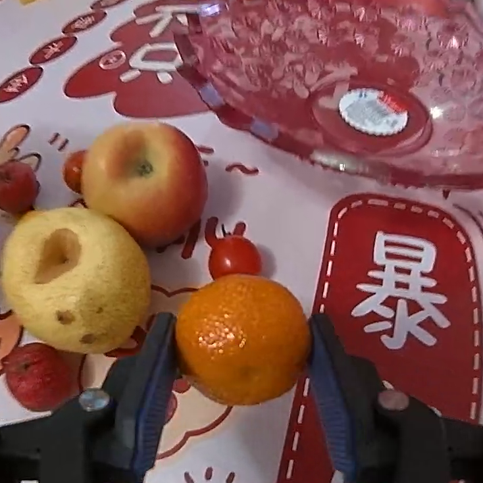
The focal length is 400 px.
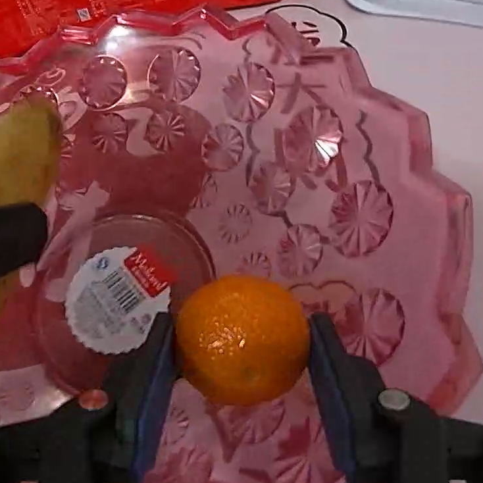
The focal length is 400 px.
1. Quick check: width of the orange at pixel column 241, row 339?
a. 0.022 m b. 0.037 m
b
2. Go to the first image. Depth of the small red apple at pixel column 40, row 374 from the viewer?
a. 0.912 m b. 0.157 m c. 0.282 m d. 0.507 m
b
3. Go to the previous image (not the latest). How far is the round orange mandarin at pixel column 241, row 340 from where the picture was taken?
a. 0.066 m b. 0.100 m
b
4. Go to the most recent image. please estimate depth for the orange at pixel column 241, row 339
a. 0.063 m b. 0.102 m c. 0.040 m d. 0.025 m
b
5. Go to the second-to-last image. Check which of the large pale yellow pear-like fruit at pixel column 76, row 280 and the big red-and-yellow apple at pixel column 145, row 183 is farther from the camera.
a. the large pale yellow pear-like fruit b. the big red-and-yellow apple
b
